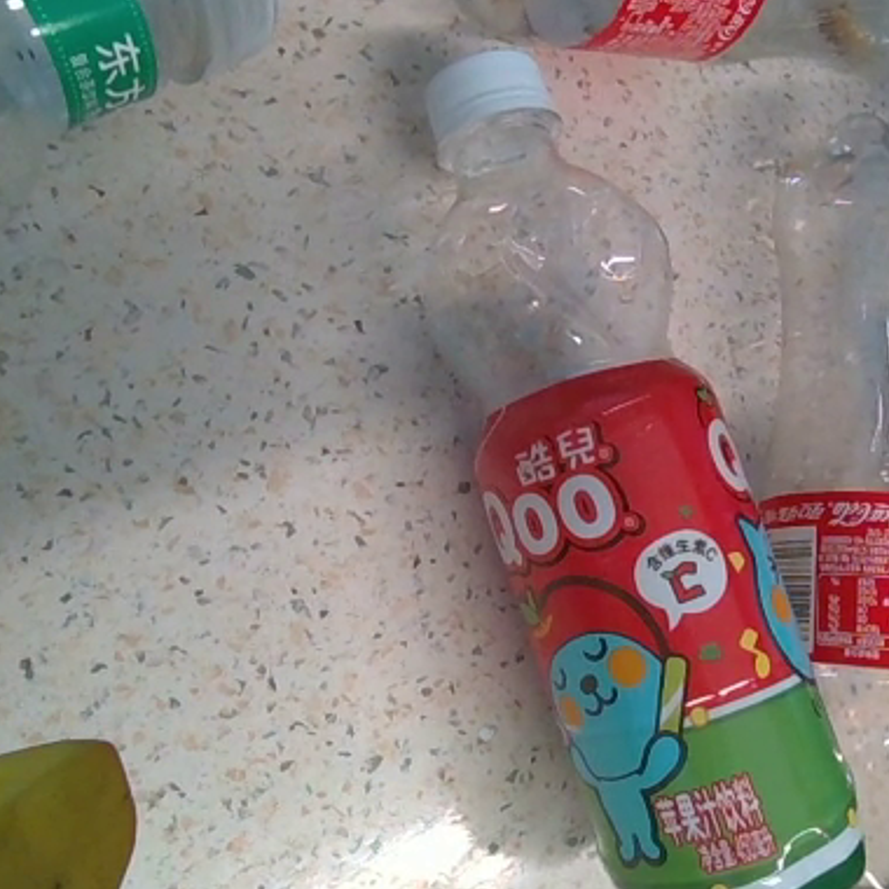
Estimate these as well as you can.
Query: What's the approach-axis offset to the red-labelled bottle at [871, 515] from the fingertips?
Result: 5.5 inches.
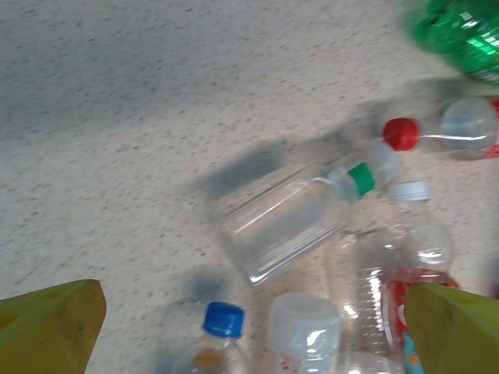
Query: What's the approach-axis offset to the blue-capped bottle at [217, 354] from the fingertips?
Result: 3.8 inches.
